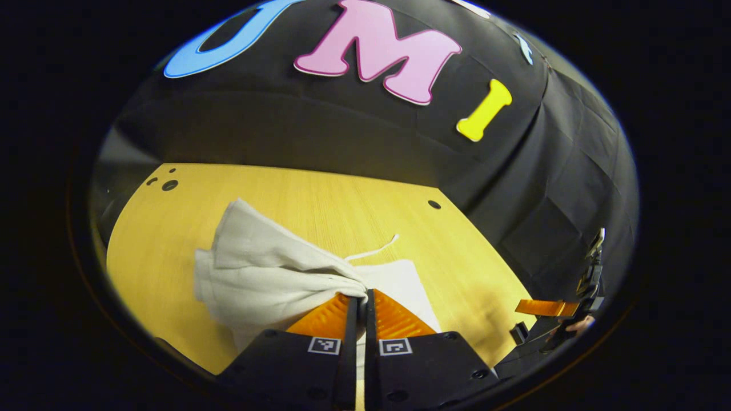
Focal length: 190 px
Prompt: Guess how far the surface at (307, 98) is from the lens.
A: 57 centimetres B: 105 centimetres C: 17 centimetres D: 31 centimetres
Response: D

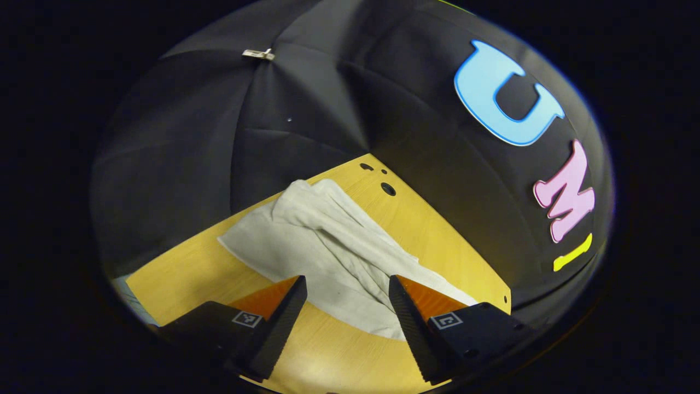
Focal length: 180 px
Prompt: Guess how far the trousers at (328, 240) is from the lens.
A: 26 centimetres B: 12 centimetres
Response: A

